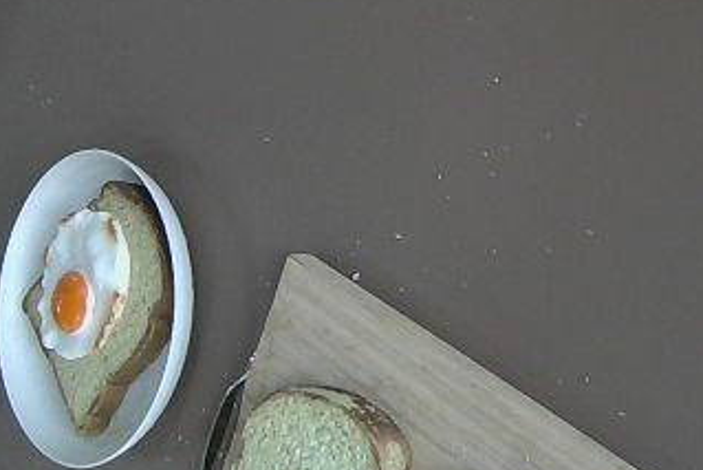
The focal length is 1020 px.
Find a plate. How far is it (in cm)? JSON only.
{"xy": [76, 182], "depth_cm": 68.4}
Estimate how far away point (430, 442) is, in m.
0.484
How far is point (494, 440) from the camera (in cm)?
46.3
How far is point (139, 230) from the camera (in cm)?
62.4
